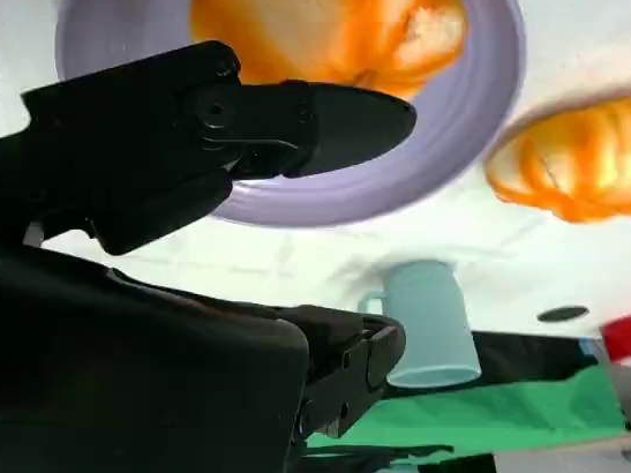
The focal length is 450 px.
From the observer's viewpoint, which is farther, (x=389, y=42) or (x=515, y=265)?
(x=515, y=265)

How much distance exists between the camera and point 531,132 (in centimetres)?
24.1

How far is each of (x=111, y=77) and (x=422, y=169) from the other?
20.4 centimetres

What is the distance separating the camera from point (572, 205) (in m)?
0.267

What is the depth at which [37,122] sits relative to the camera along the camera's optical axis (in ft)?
0.215

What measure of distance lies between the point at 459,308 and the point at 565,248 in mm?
104

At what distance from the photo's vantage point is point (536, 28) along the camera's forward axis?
198mm

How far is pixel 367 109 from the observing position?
0.101 metres

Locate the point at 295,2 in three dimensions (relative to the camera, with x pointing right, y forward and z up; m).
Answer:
(-0.006, 0.142, 0.074)

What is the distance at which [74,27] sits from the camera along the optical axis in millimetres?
165

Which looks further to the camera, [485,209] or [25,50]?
[485,209]

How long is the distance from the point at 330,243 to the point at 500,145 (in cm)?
15.7

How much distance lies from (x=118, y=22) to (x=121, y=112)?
0.444 feet

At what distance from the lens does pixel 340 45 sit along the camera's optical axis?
0.487 feet

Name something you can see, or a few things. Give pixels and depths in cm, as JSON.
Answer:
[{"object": "bread", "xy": [327, 6], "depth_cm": 14.1}, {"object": "plate", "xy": [455, 143], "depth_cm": 23.6}]

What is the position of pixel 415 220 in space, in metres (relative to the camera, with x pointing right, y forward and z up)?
(0.075, 0.337, 0.012)

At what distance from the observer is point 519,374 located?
2.644ft

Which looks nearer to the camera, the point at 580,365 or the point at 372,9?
the point at 372,9
